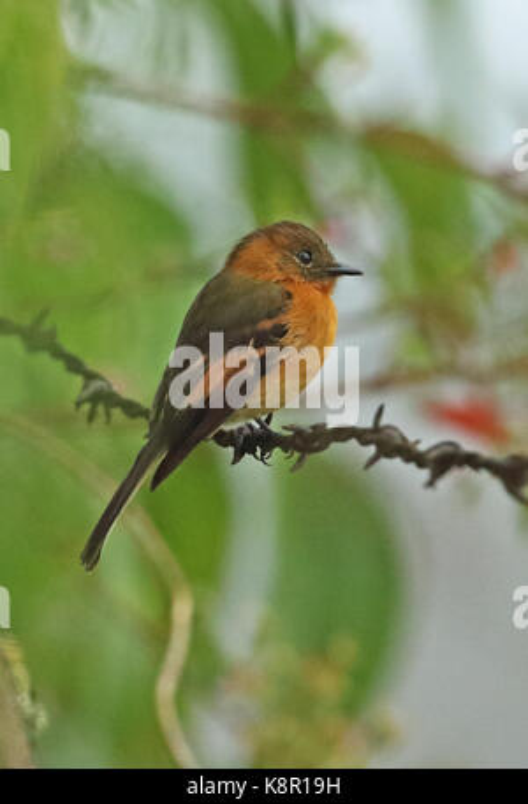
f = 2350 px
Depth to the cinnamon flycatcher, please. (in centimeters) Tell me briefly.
Somewhere near 68.9 cm.
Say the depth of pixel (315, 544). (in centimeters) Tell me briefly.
About 90.4 cm from the camera.
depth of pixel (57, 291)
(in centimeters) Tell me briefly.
Roughly 83.0 cm.
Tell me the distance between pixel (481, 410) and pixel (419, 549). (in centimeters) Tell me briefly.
About 6.5 cm.
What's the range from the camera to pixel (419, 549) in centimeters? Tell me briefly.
94.6 cm.
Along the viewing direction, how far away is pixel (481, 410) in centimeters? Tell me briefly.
Around 92.1 cm.
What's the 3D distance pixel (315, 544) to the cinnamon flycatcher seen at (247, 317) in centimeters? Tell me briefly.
Estimated: 23.0 cm.
